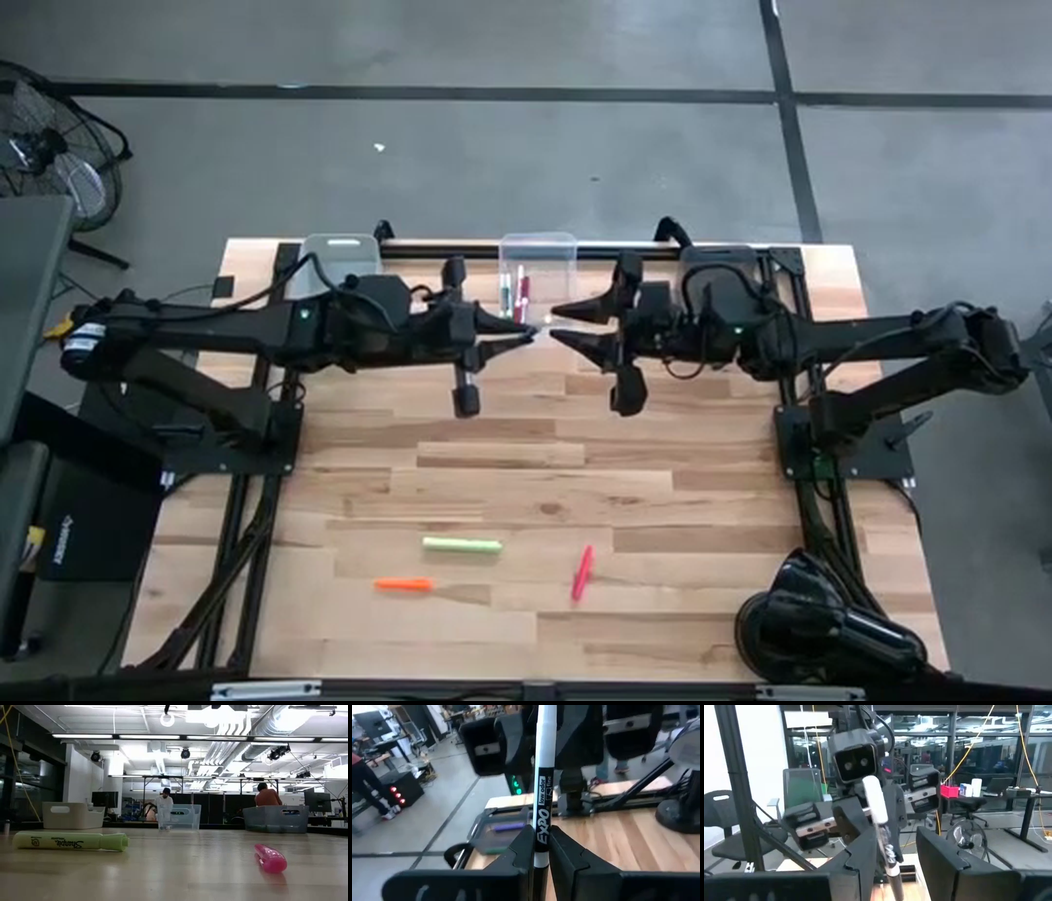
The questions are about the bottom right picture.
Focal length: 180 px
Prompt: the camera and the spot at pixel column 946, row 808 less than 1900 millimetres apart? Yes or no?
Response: no

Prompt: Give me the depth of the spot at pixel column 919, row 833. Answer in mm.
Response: about 97 millimetres

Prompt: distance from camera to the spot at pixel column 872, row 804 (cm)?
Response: about 11.7 centimetres

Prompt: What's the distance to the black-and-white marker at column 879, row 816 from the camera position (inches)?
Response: about 4.7 inches

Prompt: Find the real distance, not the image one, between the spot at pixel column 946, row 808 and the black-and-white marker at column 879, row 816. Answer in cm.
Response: about 351.0 centimetres

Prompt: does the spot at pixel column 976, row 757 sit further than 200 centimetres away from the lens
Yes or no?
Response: yes

